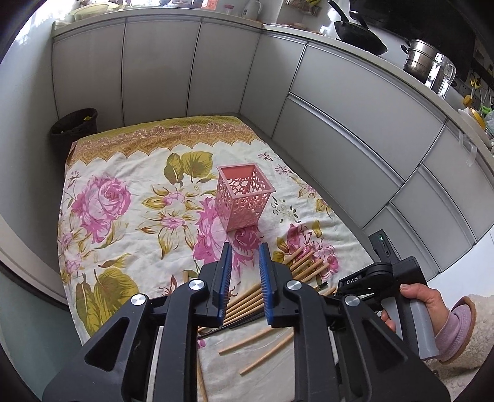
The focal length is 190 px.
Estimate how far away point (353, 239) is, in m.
0.419
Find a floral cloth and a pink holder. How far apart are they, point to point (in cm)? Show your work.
Floral cloth: at (139, 219), depth ≈ 32.4 cm
Pink holder: at (242, 211), depth ≈ 33.1 cm
Gap across the image ≈ 20.0 cm
Depth gap = 33.1 − 32.4 = 0.7 cm
Straight-line distance = √(gap across the image² + depth gap²) = √(20.0² + 0.7²) = 20.0 cm
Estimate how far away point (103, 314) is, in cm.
18.7
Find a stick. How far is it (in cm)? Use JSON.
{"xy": [289, 338], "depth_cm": 24.4}
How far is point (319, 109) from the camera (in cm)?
79.3
